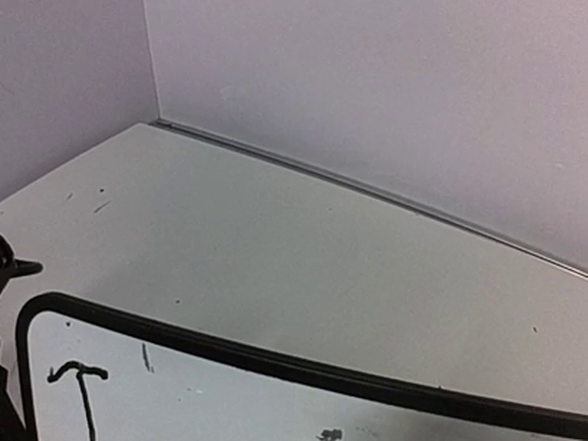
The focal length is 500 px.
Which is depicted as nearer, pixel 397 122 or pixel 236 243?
pixel 236 243

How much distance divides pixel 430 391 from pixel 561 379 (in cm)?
31.3

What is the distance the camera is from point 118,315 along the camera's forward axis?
0.14 meters

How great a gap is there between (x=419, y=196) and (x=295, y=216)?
153mm

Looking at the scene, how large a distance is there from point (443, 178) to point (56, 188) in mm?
497

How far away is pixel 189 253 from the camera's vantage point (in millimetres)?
499

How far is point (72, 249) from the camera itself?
1.673 ft

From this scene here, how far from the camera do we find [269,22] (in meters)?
0.59

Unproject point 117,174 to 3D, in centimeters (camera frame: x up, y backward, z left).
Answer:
(6.5, -64.3, 23.9)

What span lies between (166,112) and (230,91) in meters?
0.17

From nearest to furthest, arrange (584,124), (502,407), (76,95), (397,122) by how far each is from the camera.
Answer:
1. (502,407)
2. (584,124)
3. (397,122)
4. (76,95)

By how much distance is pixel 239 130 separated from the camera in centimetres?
71.3

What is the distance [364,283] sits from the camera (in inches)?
17.83

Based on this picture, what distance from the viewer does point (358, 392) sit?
11.8 centimetres

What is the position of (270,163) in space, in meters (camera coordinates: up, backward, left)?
(0.075, -0.644, 0.030)

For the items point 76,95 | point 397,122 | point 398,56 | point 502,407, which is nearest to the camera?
point 502,407

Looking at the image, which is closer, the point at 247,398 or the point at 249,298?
the point at 247,398

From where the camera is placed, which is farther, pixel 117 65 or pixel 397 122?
pixel 117 65

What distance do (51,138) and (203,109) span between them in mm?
233

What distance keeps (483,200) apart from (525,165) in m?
0.07

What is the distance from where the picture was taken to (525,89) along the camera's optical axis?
43.9 centimetres

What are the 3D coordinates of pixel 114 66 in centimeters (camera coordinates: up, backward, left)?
(23.9, -70.5, 27.4)

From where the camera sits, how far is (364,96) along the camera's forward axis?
56.0 cm
